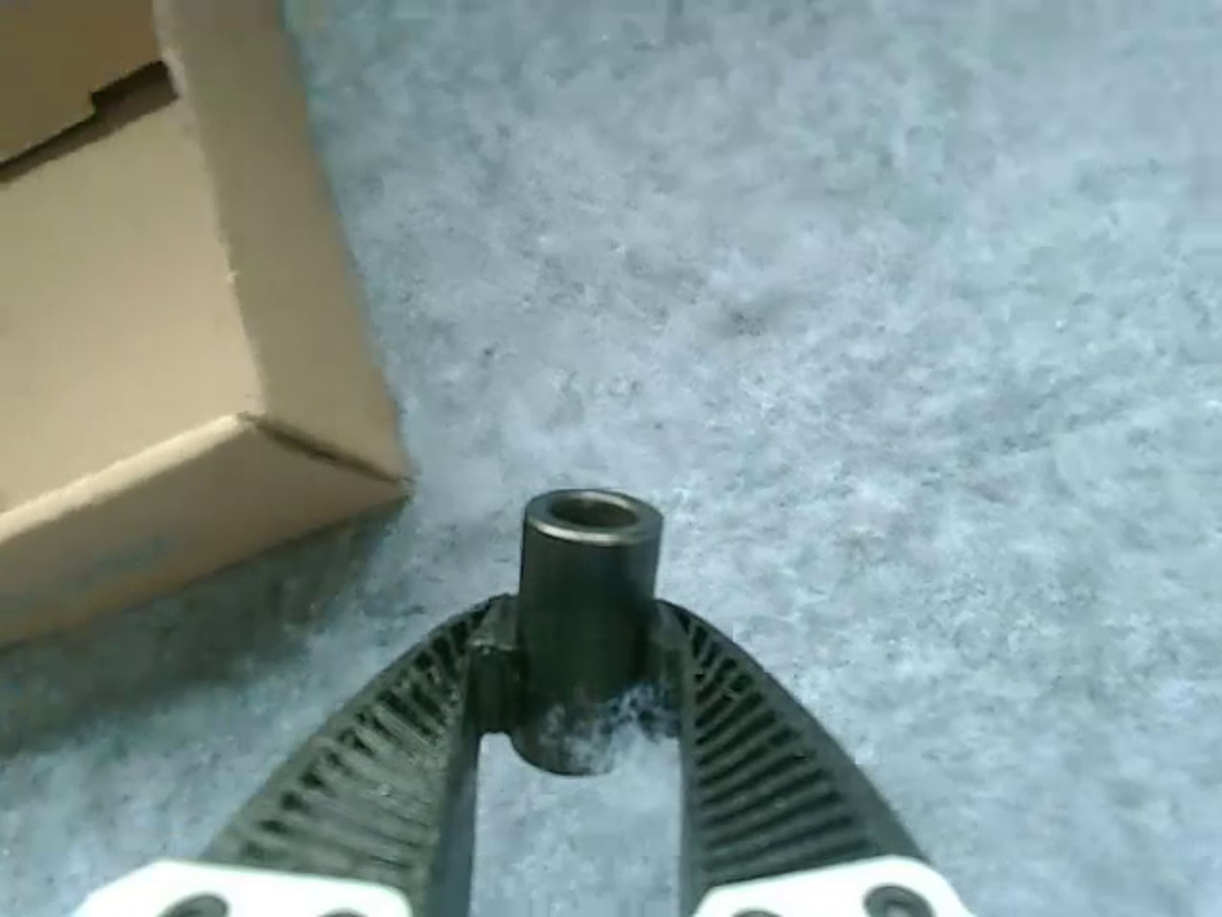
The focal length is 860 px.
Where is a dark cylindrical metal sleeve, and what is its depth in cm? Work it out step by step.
Position in the image: (592, 543)
Endpoints: (575, 772), (594, 492)
Size in the image = √((594 - 575)² + (772 - 492)²) = 281 px
Physical size ≈ 3.7 cm
Distance from the camera = focal length · physical size / size in the image = 860 · 3.7 / 281 = 11.3 cm
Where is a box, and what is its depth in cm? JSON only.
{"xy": [243, 367], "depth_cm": 13.8}
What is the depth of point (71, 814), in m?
0.182
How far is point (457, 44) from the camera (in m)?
0.202
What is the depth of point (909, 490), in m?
0.155
